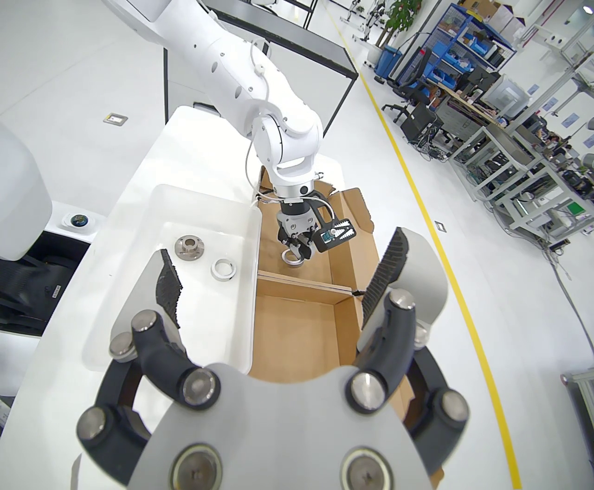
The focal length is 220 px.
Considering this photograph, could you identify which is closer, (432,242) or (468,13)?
(432,242)

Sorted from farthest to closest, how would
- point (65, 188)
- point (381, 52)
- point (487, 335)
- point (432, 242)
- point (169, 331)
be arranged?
point (381, 52), point (432, 242), point (487, 335), point (65, 188), point (169, 331)

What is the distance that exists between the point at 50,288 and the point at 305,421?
889 millimetres

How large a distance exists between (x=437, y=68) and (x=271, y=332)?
6251 millimetres

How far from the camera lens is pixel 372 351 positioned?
0.068m

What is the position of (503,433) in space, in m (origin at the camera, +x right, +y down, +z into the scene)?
(1.364, 1.215, 1.196)

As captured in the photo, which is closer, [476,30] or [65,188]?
[65,188]

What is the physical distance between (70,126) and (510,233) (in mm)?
4720

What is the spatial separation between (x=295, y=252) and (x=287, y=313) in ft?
0.413

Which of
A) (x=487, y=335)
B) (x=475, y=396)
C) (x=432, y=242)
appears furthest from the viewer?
(x=432, y=242)

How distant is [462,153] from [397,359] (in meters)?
5.055

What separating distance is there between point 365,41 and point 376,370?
740.7 centimetres

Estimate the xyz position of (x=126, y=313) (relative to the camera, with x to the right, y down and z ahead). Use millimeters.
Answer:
(-59, 29, 83)

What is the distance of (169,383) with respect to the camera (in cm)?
6.3

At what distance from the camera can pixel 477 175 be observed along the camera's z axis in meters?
3.522

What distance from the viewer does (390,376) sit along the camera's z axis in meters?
0.061

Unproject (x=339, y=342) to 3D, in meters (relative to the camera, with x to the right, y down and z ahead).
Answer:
(0.111, 0.215, 0.451)

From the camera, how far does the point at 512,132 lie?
3.220m

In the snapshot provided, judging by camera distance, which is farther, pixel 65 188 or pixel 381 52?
pixel 381 52

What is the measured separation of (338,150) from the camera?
7.905 ft

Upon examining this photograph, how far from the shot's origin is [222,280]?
1.438ft

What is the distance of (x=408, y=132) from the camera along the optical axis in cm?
334.6

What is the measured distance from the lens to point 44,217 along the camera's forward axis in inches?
15.77
